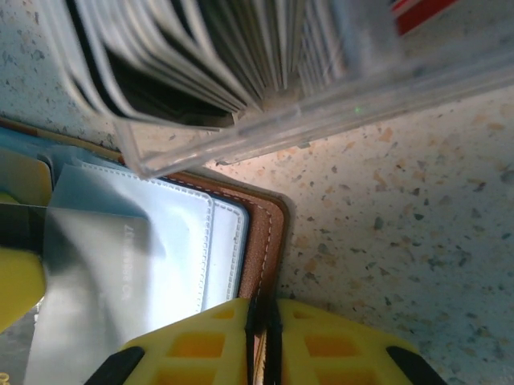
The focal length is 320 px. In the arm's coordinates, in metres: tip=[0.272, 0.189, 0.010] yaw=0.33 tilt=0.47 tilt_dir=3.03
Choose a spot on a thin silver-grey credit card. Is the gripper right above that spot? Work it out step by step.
Thin silver-grey credit card: pixel (88, 297)
Going straight down, the gripper lands at: (262, 312)
Error right in the image ≈ -0.061 m
Error up in the image ≈ -0.003 m
Image right, in the arm's axes = (cos(yaw), sin(yaw)) = (cos(0.33), sin(0.33)) = (0.946, 0.324)
Image up, in the arm's axes = (-sin(yaw), cos(yaw)) = (-0.324, 0.946)
Move = error right * image right + error up * image up = -0.061 * (0.946, 0.324) + (-0.003) * (-0.324, 0.946) = (-0.057, -0.023) m
Target = tip + move = (0.272, 0.189) + (-0.057, -0.023) = (0.215, 0.166) m
Distance to move = sqrt((-0.057)^2 + (-0.023)^2) = 0.061 m
Lined up (within 0.02 m)? 0.061 >= 0.02, so no
